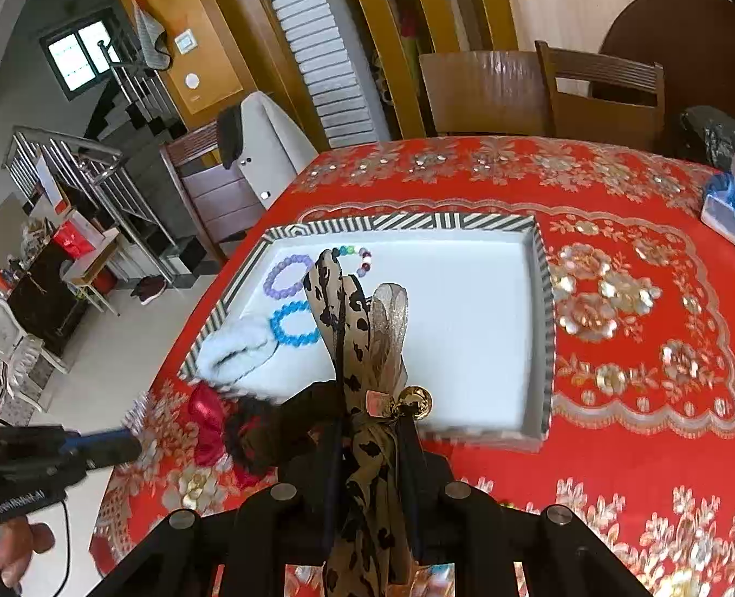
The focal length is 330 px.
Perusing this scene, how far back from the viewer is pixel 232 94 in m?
0.952

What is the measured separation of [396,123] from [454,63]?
0.418 meters

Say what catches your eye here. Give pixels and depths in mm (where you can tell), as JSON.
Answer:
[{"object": "black-and-red scrunchie", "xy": [249, 435]}, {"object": "white fluffy scrunchie", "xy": [236, 348], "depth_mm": 295}, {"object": "gold bell", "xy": [415, 402]}, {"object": "dark red satin bow", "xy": [204, 423], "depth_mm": 260}]

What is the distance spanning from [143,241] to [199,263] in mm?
443

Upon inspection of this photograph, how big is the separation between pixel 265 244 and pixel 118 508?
0.376 m

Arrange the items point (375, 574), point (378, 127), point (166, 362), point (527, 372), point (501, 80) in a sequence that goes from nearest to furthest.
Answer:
point (375, 574) → point (527, 372) → point (166, 362) → point (501, 80) → point (378, 127)

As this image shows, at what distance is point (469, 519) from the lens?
6.0 cm

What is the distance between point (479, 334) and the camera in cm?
27.2

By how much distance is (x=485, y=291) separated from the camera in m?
0.302

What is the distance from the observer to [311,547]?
0.057m

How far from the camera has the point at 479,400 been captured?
234 mm

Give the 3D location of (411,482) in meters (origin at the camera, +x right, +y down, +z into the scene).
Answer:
(0.012, 0.049, 0.079)

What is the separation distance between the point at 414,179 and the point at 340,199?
117 mm

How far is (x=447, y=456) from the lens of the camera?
0.213 meters

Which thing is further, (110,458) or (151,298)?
(151,298)

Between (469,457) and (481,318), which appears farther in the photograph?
(481,318)

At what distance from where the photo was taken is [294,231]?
41.7 cm

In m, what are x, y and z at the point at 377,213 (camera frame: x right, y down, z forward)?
(0.013, -0.116, 0.446)
